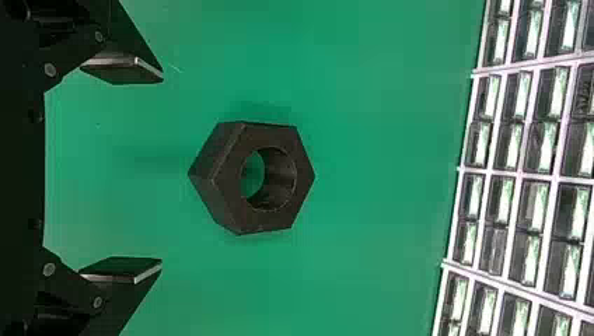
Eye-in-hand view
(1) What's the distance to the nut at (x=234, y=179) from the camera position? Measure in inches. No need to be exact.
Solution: 9
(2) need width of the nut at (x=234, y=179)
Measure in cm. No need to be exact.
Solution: 10
